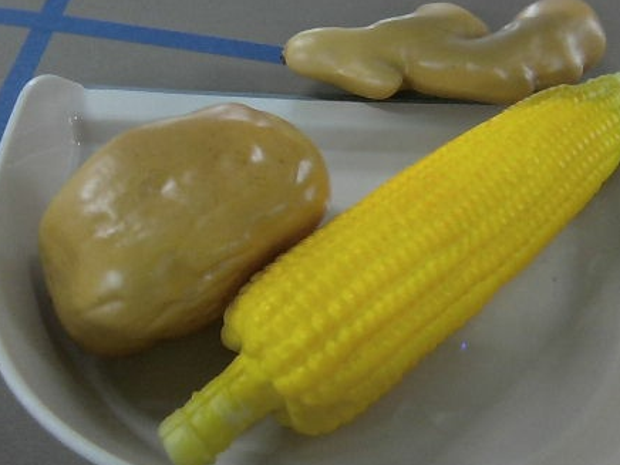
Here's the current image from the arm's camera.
Prompt: What's the 3D distance point (189,285) to point (354,222), in millimeters?
Response: Somewhere around 51mm.

Prompt: If you measured straight from point (543,285) to point (319,131) with a ruler, what would you get, in millimeters?
Response: Straight line: 105mm.

Prompt: How far is point (532,17) from where the picture was taken, in millimeters?
Response: It's roughly 271mm from the lens.

Prompt: Can you tell how far point (189,285) is from the camera, in millimeters?
Response: The depth is 189mm.

